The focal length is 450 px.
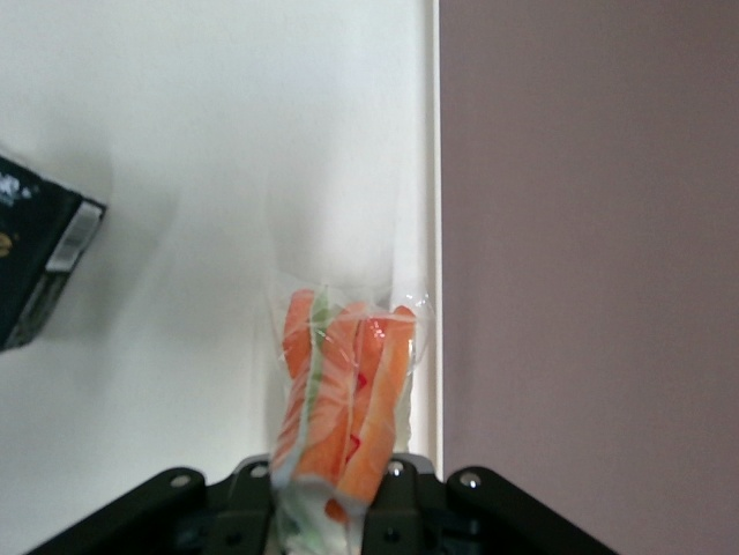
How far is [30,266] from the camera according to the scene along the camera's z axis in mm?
178

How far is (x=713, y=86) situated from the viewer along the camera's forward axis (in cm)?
26.4

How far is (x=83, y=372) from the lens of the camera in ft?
0.681

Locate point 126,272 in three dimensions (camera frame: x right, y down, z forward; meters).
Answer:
(-0.119, -0.003, 0.211)

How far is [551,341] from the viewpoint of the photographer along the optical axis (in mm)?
246

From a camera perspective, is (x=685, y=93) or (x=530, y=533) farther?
(x=685, y=93)

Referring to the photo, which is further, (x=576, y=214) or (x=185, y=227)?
(x=576, y=214)

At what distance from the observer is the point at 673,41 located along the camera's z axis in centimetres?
26.1

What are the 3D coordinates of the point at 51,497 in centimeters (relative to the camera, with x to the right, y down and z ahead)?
(-15.0, 10.2, 20.5)

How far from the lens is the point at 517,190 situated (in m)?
0.244

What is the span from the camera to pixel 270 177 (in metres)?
0.222

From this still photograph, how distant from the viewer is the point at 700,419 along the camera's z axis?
10.22 inches

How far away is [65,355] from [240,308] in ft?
0.272

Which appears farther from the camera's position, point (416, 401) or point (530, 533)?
point (416, 401)

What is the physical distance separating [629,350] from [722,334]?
0.062 metres

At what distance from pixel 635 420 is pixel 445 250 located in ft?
0.489

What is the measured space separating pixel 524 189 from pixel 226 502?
211 mm
